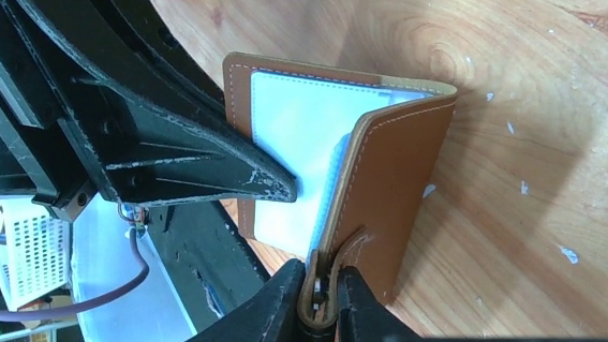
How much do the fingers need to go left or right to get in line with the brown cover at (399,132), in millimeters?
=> Right: 24 mm
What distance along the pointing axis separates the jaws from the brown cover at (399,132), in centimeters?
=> 3.0 cm
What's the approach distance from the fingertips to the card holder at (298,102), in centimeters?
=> 6.1 cm
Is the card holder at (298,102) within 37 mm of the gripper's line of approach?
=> Yes
